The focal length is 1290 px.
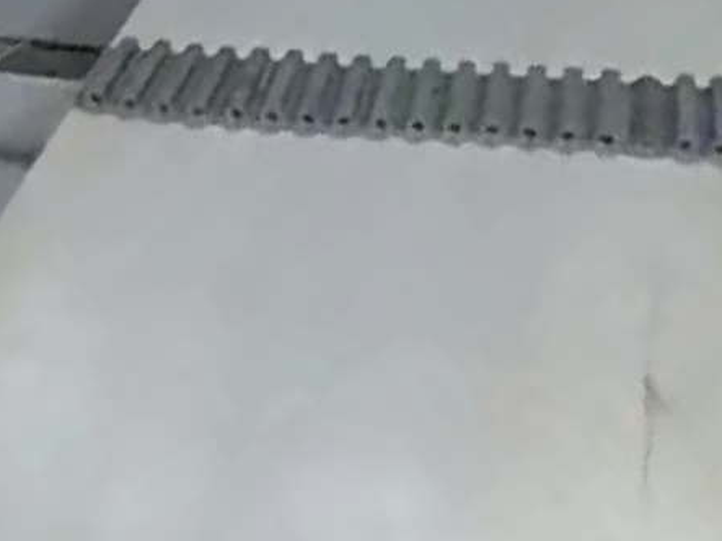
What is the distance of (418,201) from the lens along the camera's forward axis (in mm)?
1305

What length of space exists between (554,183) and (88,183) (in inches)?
18.67

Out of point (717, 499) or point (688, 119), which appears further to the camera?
point (688, 119)

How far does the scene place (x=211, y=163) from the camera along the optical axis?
135.0cm

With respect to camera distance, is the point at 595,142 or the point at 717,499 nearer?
the point at 717,499

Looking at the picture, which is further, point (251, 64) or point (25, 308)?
point (251, 64)

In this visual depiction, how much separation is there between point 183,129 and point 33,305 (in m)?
0.320

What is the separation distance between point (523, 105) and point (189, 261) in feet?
1.407

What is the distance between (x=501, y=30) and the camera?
1.836 metres

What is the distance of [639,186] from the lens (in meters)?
1.294

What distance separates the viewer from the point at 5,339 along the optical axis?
1145 mm

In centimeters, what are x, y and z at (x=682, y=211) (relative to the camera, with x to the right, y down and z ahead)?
(31.3, -5.8, 125.7)

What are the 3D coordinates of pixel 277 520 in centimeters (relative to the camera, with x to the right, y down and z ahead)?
(-6.4, 19.4, 100.1)

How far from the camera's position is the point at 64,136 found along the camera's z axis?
140.7 centimetres

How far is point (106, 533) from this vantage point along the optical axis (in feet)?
3.233

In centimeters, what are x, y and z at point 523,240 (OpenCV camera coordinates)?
(15.7, -2.9, 124.2)

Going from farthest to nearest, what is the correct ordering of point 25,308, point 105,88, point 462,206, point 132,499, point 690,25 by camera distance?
point 690,25
point 105,88
point 462,206
point 25,308
point 132,499

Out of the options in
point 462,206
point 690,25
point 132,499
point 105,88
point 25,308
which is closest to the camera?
point 132,499

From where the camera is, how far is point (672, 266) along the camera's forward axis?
1201 mm

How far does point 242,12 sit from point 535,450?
38.30 inches

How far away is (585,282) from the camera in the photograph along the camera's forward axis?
119.3 cm

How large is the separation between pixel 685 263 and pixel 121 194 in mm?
557

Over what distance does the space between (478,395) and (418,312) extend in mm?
109
